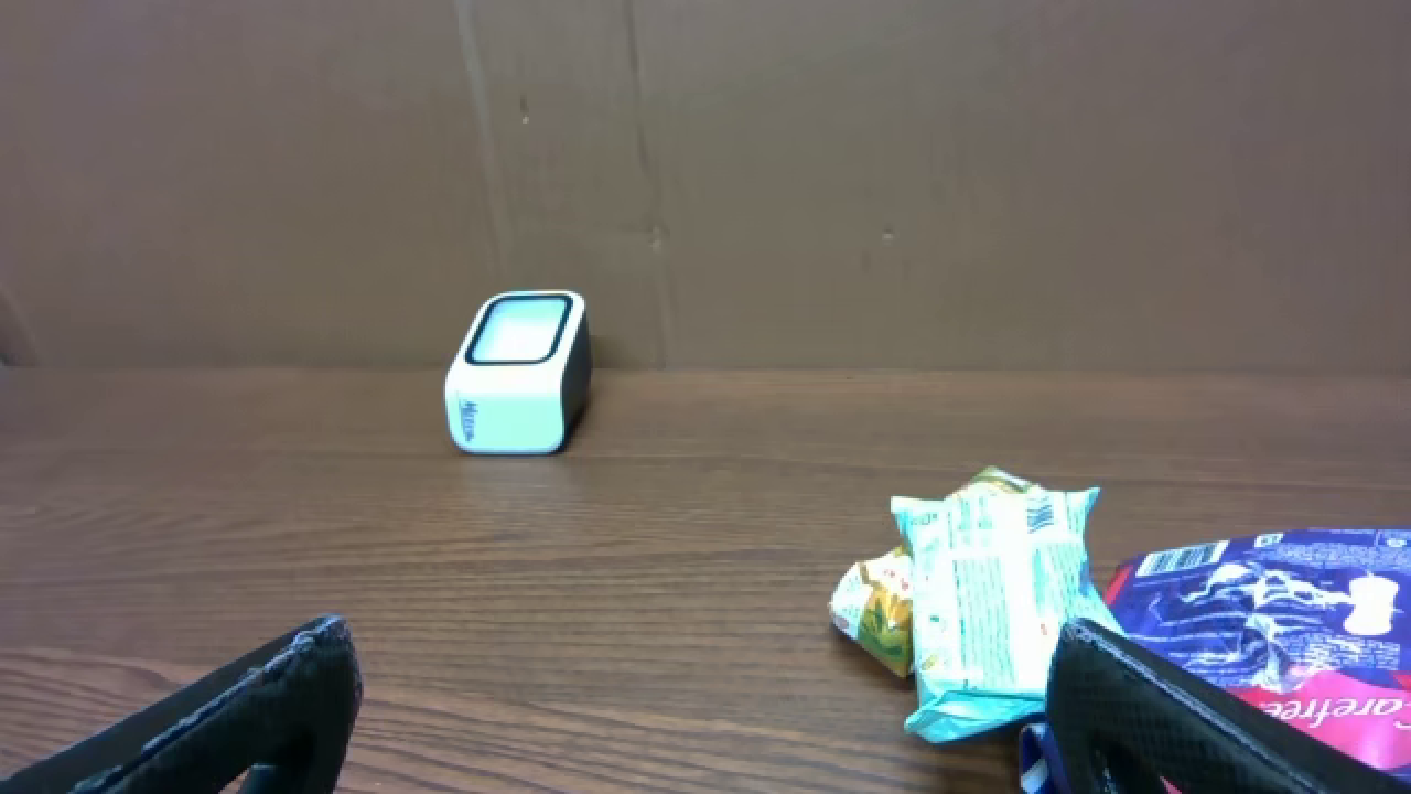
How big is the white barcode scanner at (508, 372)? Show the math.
Physical size ≈ 10.8 cm
Edges: (448, 372), (589, 372)
Apparent size = 589 - 448 = 141 px
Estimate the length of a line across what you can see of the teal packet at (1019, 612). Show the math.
Physical size ≈ 7.1 cm
Edges: (912, 620), (1106, 606)
Apparent size = √((1106 - 912)² + (620 - 606)²) = 195 px
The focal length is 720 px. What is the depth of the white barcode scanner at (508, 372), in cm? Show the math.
Depth = focal length × physical size / apparent size = 720 × 10.8 / 141 = 55.1 cm
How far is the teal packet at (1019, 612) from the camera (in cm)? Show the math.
Depth = focal length × physical size / apparent size = 720 × 7.1 / 195 = 26.2 cm
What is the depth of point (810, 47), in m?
0.545
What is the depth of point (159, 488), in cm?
53.2
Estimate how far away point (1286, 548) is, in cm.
24.7
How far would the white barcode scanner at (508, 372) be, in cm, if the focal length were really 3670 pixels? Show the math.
Depth = focal length × physical size / apparent size = 3670 × 10.8 / 141 = 281.1 cm
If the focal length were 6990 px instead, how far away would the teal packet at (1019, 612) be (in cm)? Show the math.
Depth = focal length × physical size / apparent size = 6990 × 7.1 / 195 = 254.5 cm
